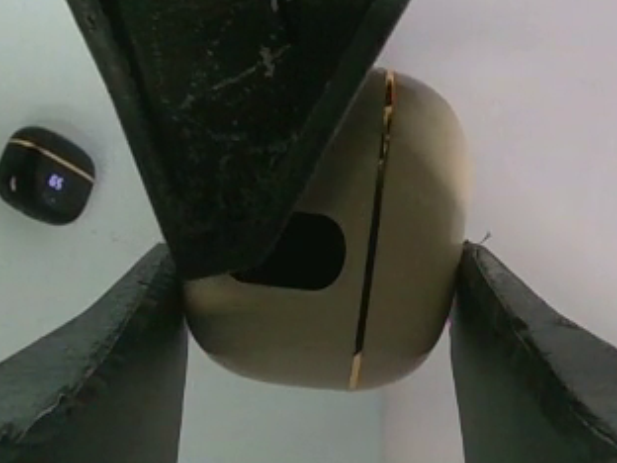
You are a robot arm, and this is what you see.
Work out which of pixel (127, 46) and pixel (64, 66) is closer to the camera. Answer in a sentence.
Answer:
It's pixel (127, 46).
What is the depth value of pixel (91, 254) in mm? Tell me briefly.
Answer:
Roughly 489 mm from the viewpoint.
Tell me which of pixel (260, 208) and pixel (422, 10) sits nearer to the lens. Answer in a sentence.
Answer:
It's pixel (260, 208).
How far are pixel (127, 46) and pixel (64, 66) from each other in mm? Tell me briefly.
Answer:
Roughly 390 mm in a straight line.
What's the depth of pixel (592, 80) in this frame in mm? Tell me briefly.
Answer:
Maybe 624 mm.
